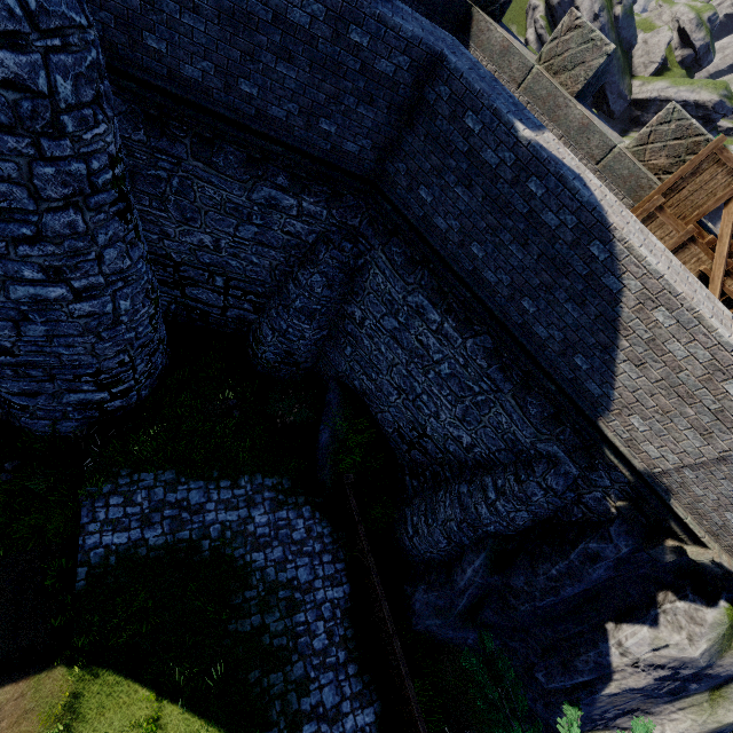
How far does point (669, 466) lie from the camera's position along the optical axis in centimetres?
687

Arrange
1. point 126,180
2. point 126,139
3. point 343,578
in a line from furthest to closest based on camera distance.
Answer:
1. point 343,578
2. point 126,139
3. point 126,180

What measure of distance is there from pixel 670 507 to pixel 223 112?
11540mm

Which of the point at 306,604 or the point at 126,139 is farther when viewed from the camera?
the point at 306,604

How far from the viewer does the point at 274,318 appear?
38.7ft

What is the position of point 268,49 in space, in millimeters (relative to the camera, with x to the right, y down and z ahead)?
(-1646, -5323, 6160)

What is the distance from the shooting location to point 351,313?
11445 millimetres

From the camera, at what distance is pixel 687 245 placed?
787 centimetres

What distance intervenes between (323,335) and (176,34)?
776 cm

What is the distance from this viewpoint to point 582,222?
6.00 m

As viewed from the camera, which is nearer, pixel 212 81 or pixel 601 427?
pixel 212 81

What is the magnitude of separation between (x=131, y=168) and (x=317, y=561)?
38.0 feet

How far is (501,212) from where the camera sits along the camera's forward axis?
22.1 ft

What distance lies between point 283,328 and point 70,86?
291 inches

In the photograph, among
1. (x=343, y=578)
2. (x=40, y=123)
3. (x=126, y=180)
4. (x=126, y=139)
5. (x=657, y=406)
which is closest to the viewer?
(x=40, y=123)

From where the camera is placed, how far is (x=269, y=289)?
11.8 meters

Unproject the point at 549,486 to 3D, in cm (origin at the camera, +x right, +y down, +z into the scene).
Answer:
(454, 297, 911)

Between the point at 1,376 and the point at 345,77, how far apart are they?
10068 millimetres

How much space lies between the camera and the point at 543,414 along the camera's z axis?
28.5ft

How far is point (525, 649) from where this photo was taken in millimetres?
10719

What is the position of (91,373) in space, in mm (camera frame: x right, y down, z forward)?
(-7028, 190, 9352)

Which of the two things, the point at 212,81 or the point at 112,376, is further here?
the point at 112,376

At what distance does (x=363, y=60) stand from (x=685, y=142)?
277 inches
